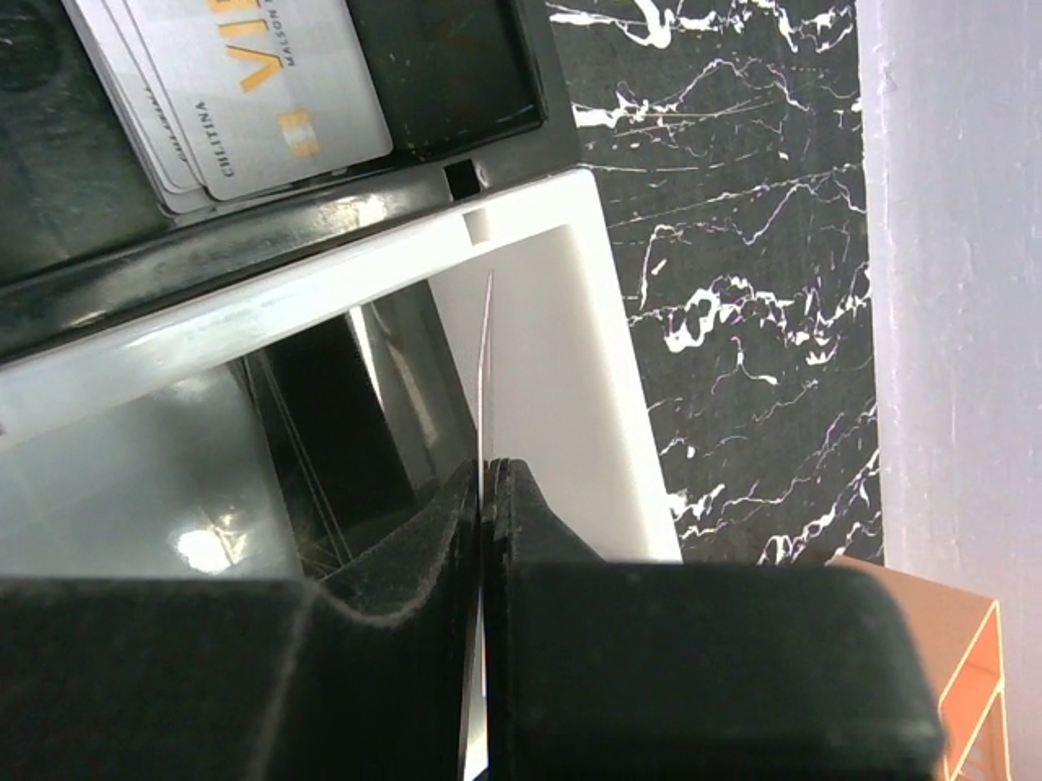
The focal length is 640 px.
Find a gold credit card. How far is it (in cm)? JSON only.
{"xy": [245, 98], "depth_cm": 16.0}
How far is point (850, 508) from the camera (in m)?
0.423
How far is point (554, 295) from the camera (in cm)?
16.0
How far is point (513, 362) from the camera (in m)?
0.177
